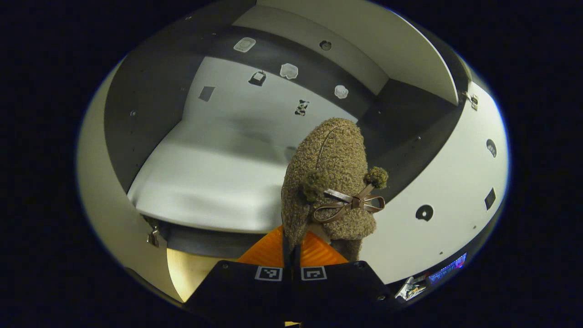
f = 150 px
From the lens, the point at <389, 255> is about 19.9 centimeters away.
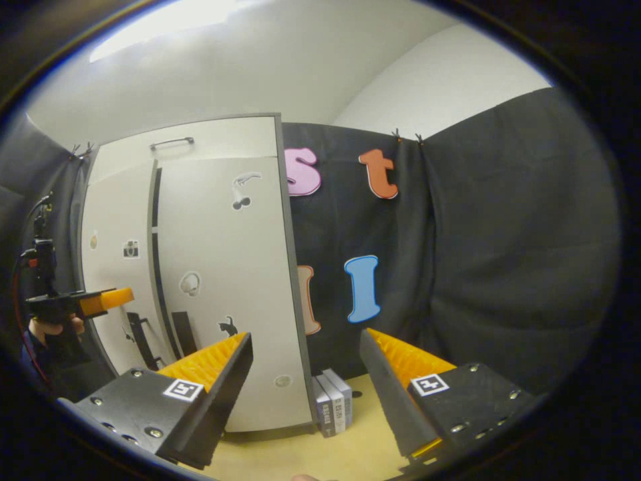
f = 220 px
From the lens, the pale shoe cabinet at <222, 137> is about 41.2 centimeters away.
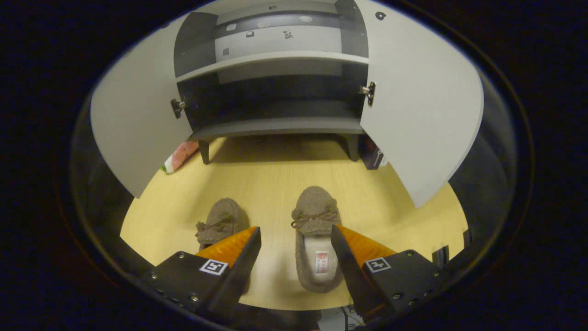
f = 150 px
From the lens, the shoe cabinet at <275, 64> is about 42.0 centimeters away.
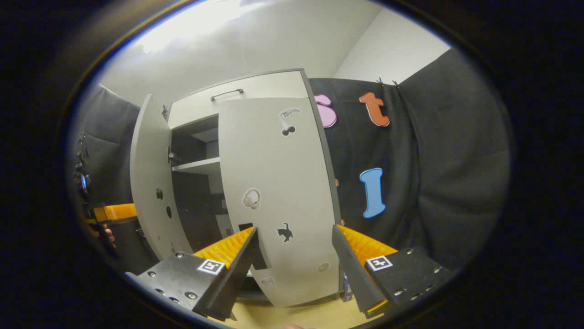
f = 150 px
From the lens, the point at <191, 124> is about 39.2 centimeters away.
